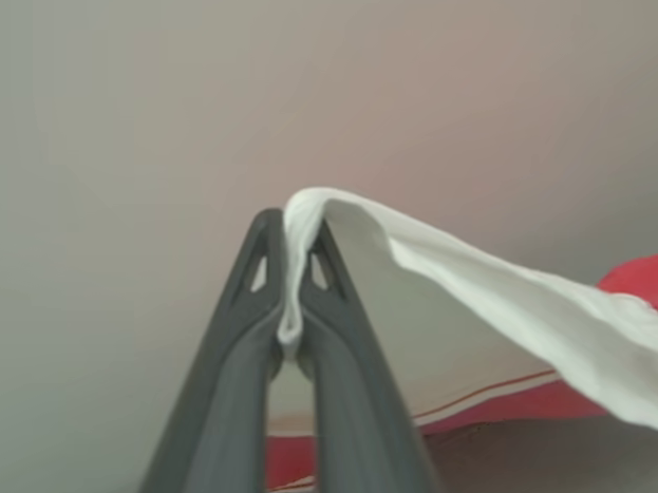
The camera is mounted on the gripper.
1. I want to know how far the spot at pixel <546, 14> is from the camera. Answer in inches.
13.9 inches
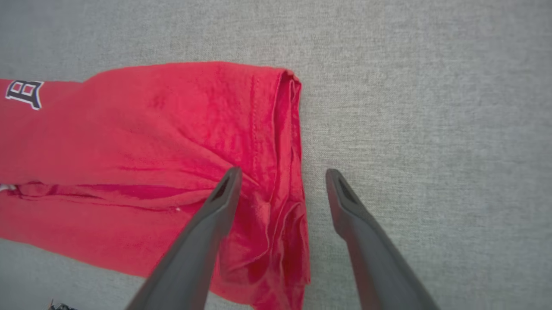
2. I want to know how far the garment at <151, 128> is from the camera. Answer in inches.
5.1 inches
